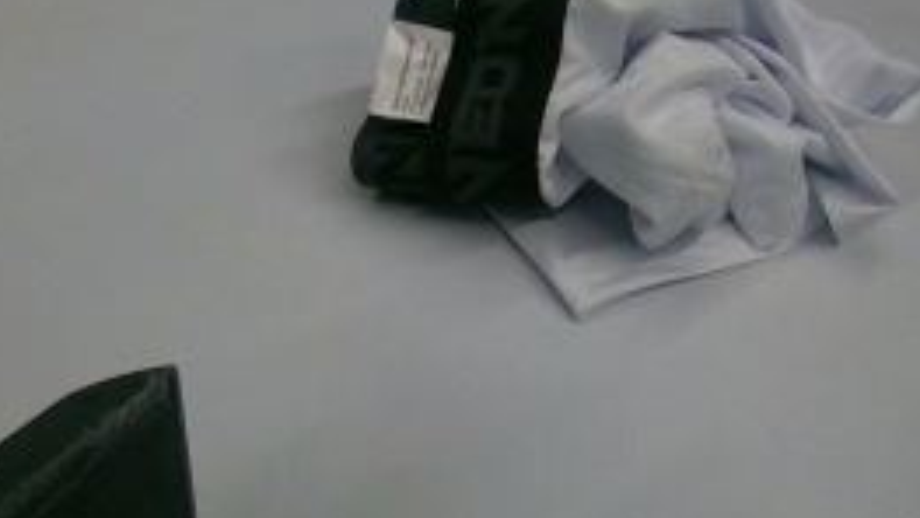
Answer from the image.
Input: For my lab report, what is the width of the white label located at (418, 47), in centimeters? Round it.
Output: 2 cm
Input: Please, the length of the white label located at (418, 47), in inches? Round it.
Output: 1 in
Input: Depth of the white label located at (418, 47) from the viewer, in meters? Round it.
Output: 0.23 m
